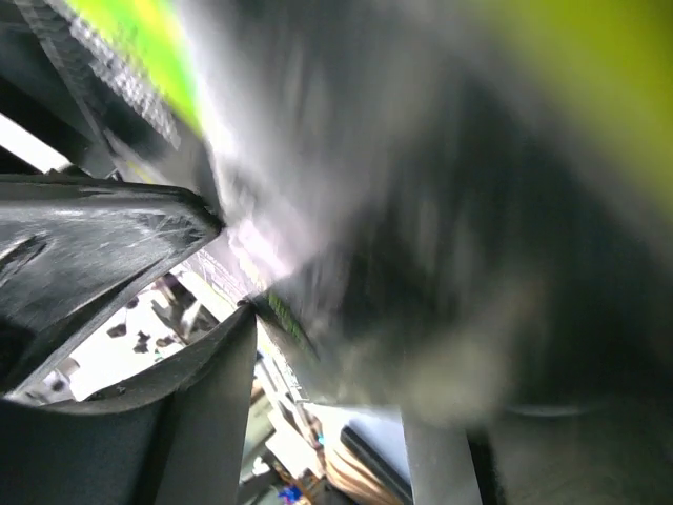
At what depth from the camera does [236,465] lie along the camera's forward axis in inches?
3.85

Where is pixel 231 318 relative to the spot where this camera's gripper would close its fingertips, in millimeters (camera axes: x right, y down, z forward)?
(-28, -1, -25)

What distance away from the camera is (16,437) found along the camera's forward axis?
35 mm

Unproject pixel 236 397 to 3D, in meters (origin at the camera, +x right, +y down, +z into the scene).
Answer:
(-0.024, 0.034, 0.098)

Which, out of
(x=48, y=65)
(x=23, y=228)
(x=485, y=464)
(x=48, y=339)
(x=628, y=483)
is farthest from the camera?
(x=48, y=65)

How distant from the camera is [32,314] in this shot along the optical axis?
0.103 metres

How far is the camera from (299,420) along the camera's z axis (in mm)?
879

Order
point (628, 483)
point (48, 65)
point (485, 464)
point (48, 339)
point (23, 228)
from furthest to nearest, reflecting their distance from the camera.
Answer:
point (48, 65) → point (48, 339) → point (23, 228) → point (485, 464) → point (628, 483)

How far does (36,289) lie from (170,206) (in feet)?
0.136

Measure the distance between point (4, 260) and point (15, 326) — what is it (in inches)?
1.08

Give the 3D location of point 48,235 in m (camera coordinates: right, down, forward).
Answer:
(-0.060, -0.004, 0.085)

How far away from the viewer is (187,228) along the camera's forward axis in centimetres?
9.3

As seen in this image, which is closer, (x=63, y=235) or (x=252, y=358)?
(x=63, y=235)

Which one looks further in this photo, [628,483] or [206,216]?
[206,216]

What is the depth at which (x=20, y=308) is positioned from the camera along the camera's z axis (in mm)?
101

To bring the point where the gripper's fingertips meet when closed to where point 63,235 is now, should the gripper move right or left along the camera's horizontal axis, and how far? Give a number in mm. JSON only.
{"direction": "left", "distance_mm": 53}

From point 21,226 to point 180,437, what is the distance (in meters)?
0.055

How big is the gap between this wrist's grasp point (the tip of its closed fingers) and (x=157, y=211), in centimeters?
7.7

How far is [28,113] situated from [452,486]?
16.7 centimetres

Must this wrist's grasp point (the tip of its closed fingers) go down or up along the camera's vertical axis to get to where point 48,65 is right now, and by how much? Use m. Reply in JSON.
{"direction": "up", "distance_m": 0.079}

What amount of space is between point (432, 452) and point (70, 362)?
950 millimetres

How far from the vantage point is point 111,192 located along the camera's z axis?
0.084 metres

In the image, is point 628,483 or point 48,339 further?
point 48,339

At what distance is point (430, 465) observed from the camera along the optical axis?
0.267ft

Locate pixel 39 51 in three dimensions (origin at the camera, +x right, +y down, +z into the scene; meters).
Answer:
(-0.089, -0.062, 0.123)

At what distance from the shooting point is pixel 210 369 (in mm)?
88
